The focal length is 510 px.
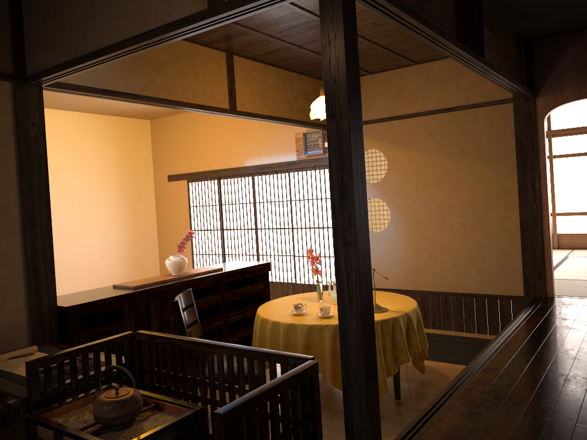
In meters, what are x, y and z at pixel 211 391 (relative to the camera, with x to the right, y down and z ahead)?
(-0.39, 0.88, 2.39)

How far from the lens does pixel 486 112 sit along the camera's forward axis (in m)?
5.39

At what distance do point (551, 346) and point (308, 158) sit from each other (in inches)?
153

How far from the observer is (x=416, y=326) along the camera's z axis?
3913 mm

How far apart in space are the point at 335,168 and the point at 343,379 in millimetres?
836

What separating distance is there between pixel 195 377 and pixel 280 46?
335 cm

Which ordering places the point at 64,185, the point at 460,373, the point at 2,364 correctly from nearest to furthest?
1. the point at 2,364
2. the point at 460,373
3. the point at 64,185

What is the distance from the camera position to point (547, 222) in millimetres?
5091

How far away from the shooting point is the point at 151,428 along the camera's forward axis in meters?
2.05

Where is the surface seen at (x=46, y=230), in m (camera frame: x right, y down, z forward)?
(-1.64, 0.17, 3.37)

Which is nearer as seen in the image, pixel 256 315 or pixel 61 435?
pixel 61 435

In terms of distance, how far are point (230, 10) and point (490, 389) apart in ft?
8.04

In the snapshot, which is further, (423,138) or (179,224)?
(179,224)

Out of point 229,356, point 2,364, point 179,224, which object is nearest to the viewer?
point 229,356

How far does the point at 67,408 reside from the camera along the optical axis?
7.44 feet

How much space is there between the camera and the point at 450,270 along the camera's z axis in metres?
5.68

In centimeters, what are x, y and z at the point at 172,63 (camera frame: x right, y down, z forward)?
(-103, -121, 433)

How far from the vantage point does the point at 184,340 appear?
2468mm

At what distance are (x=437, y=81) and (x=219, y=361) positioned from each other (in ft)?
14.4

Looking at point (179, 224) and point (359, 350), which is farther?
point (179, 224)

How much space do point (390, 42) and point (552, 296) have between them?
118 inches

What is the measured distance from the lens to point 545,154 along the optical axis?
508 centimetres

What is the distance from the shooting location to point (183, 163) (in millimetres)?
8098
